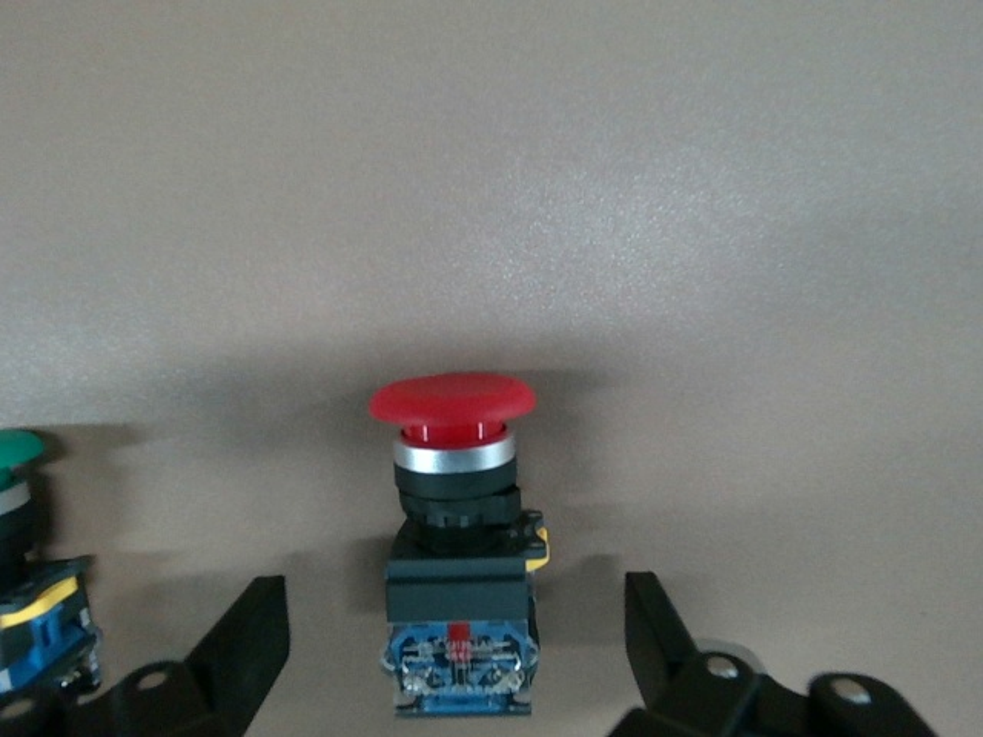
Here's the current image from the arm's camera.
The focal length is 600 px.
An arrow drawn on the photo from the red button at <446, 410> to the green-capped button at <22, 446> points which way horizontally, left or right?
left

If you were moving the green-capped button at <22, 446> instead, would you move it left or right, as the camera sees it, to put it dead centre?
right

